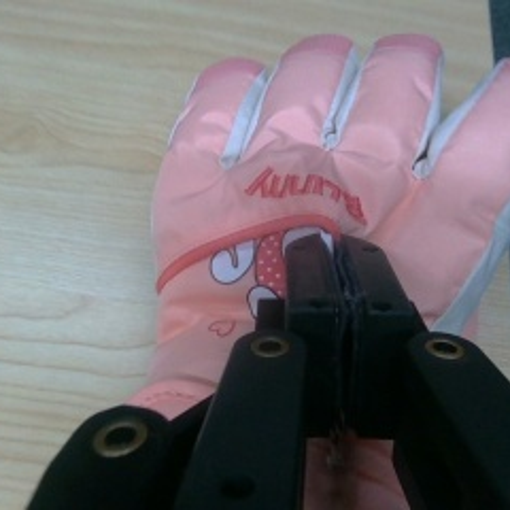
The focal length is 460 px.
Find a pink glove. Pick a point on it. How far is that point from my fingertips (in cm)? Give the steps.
Where the fingertips would meet: pixel (320, 281), depth ≈ 11.2 cm
Pink glove: pixel (313, 149), depth ≈ 14.4 cm
Ahead = object depth − fingertip depth = 14.4 − 11.2 = 3.2 cm
Right of the fingertips ≈ 0.0 cm
Down from the fingertips ≈ -3.9 cm
Total distance = √(ahead² + right² + down²) = √(3.2² + 0.0² + (-3.9)²) = 5.0 cm
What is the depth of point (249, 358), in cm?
6.9
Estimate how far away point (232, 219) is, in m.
0.132
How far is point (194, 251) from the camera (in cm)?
12.9
